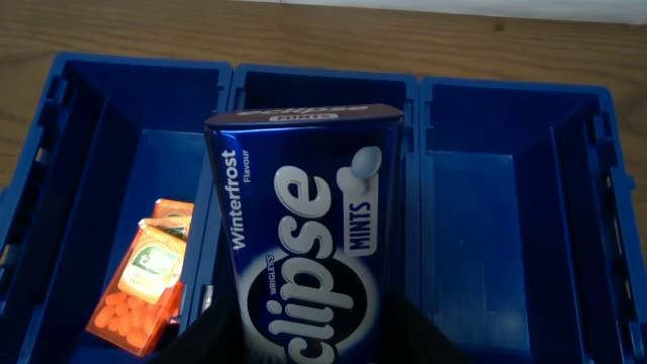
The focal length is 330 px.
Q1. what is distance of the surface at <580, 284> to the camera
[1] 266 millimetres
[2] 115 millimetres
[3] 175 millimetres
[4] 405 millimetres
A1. 3

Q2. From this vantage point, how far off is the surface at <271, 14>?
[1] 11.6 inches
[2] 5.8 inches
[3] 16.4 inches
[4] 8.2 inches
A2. 1

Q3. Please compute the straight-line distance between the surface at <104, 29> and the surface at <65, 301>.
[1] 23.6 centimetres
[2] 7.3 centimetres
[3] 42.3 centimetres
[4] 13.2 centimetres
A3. 1

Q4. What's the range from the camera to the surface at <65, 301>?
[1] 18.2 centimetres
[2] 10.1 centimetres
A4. 1

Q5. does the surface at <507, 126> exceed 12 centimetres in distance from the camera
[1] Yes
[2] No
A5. 1

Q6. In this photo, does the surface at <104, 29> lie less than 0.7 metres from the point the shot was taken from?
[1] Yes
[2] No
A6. 1

